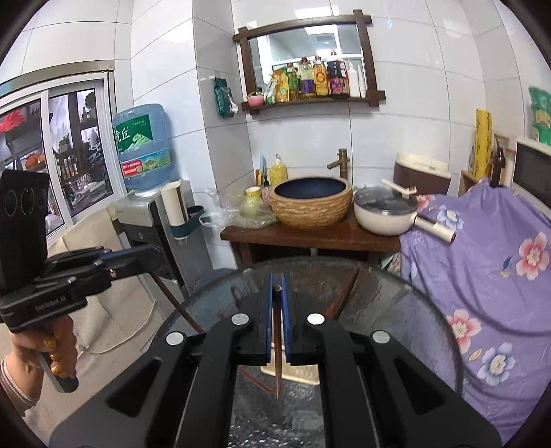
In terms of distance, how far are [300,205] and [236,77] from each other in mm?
857

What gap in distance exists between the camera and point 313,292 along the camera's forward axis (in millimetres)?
584

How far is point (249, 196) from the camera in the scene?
1067 millimetres

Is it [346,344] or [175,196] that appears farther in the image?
[175,196]

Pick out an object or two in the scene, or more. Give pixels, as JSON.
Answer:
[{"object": "mirror", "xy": [307, 41]}]

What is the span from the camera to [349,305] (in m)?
0.514

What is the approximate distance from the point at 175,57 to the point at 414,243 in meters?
1.334

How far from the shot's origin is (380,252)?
2.655ft

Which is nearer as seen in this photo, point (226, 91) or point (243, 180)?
point (226, 91)

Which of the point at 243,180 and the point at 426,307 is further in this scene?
the point at 243,180

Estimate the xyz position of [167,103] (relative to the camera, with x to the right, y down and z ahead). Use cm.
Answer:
(-52.4, -58.3, 82.0)

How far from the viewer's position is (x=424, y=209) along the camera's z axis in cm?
70.5

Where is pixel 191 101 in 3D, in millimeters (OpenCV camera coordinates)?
(-373, -542, 786)

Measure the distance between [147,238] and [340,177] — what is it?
40.02 inches

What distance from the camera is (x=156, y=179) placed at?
0.842m

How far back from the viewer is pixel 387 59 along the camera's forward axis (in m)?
0.743

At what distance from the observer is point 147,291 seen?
108.6 centimetres

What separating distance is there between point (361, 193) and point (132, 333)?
4.849 ft
